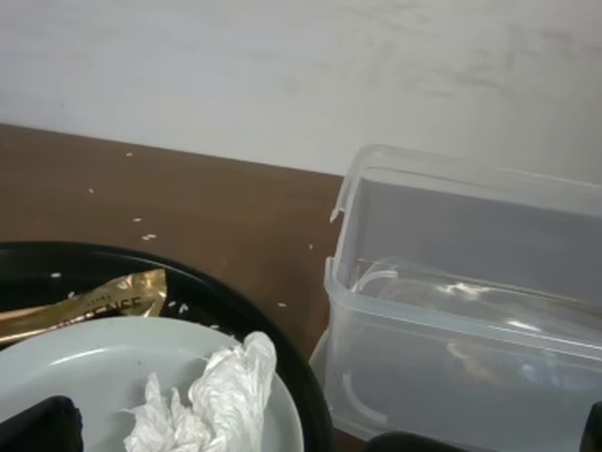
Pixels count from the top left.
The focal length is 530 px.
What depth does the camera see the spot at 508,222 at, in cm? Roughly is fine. 39 cm.
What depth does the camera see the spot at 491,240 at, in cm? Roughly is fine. 40 cm.
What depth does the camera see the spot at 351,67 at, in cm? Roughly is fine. 57 cm.
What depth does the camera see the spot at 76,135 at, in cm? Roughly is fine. 65 cm.
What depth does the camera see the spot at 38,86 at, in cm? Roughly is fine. 63 cm.
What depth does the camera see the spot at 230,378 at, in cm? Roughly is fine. 27 cm.
